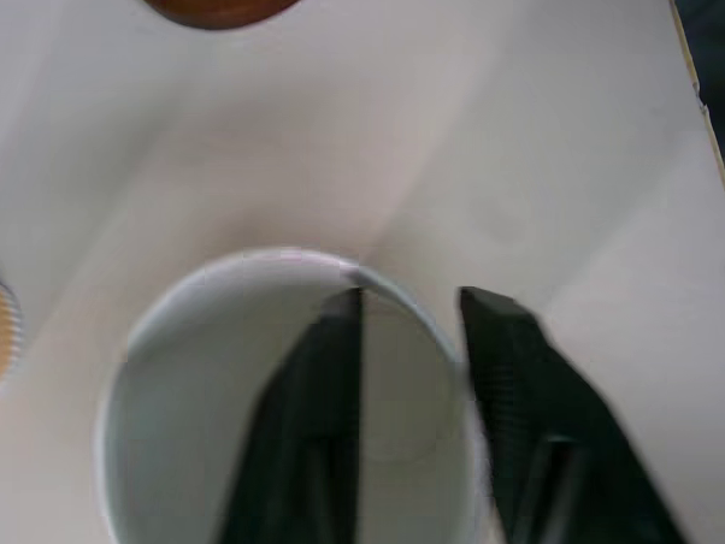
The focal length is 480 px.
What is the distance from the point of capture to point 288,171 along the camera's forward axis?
0.610 feet

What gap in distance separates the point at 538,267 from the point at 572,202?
0.03 m

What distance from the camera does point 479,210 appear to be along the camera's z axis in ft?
0.56

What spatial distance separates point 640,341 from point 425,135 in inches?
4.05

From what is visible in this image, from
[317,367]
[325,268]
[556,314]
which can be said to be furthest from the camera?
[556,314]

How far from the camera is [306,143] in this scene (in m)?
0.18

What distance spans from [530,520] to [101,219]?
0.664 feet

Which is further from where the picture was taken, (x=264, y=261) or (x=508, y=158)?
(x=508, y=158)

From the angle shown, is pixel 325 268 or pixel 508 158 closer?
pixel 325 268

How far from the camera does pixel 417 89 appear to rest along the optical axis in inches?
6.92

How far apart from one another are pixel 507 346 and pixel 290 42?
161mm

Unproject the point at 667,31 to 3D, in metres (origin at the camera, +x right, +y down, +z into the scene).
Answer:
(0.104, -0.082, 0.159)

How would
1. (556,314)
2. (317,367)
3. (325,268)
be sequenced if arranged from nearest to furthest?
1. (317,367)
2. (325,268)
3. (556,314)

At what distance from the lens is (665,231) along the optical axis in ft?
0.52

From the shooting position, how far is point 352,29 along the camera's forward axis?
7.13 inches

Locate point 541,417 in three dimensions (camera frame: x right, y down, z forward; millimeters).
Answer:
(24, 19, 63)

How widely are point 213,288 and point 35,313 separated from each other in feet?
0.54

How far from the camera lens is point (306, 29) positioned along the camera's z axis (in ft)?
0.61

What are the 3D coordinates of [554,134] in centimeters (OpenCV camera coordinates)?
(6.7, -4.9, 16.6)

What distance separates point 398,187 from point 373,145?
0.062 ft

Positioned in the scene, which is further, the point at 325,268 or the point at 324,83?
the point at 324,83

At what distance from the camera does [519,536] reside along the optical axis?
6.8 centimetres

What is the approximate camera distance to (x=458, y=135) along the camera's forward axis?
0.17 m
